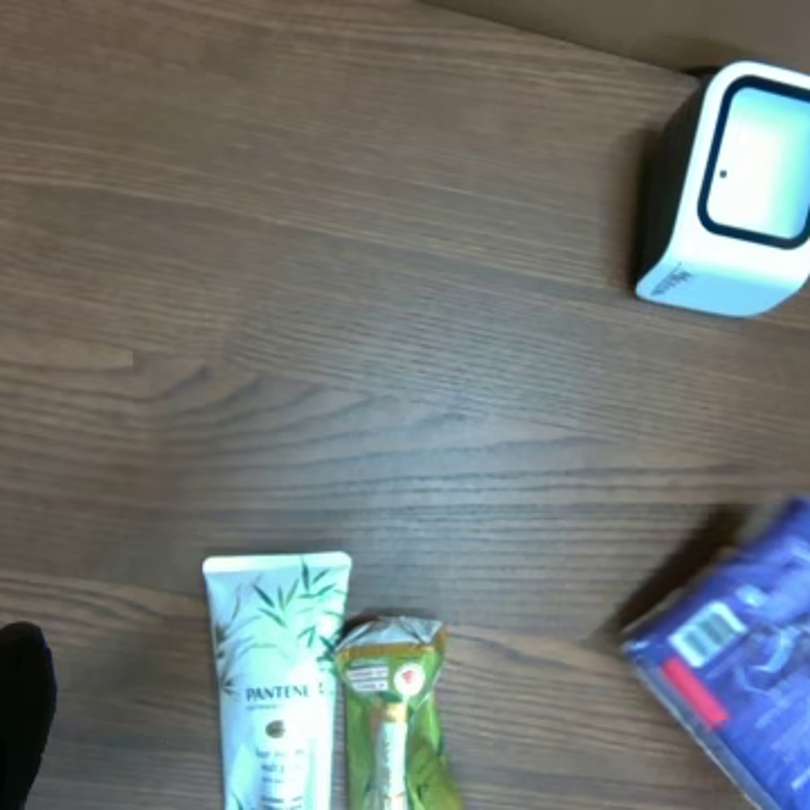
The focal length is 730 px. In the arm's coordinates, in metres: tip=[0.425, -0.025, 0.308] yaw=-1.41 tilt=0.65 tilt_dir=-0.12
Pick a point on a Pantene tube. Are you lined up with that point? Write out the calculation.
Pantene tube: at (277, 592)
Where the gripper would land if lowered straight down: (302, 558)
Error right in the picture ≈ -0.012 m
Error up in the picture ≈ -0.016 m
Picture right, in the arm's axes = (cos(yaw), sin(yaw)) = (cos(-1.41), sin(-1.41)) = (0.160, -0.987)
Picture up, in the arm's axes = (-sin(yaw), cos(yaw)) = (0.987, 0.160)
Move = error right · picture right + error up · picture up = -0.012 · (0.160, -0.987) + (-0.016) · (0.987, 0.160) = (-0.018, 0.009) m
New position = tip + move = (0.425, -0.025) + (-0.018, 0.009) = (0.407, -0.016) m
Distance to move = √((-0.018)² + 0.009²) = 0.02012 m
Lined up (within 0.02 m)? 0.02012 ≥ 0.02, so no
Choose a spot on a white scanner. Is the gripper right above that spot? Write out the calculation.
White scanner: at (748, 149)
Where the gripper would land if lowered straight down: (302, 558)
Error right in the picture ≈ 0.230 m
Error up in the picture ≈ 0.224 m
Picture right, in the arm's axes = (cos(yaw), sin(yaw)) = (cos(-1.41), sin(-1.41)) = (0.160, -0.987)
Picture up, in the arm's axes = (-sin(yaw), cos(yaw)) = (0.987, 0.160)
Move = error right · picture right + error up · picture up = 0.230 · (0.160, -0.987) + 0.224 · (0.987, 0.160) = (0.258, -0.191) m
New position = tip + move = (0.425, -0.025) + (0.258, -0.191) = (0.683, -0.216) m
Distance to move = √(0.258² + (-0.191)²) = 0.321 m
Lined up (within 0.02 m)? 0.321 ≥ 0.02, so no
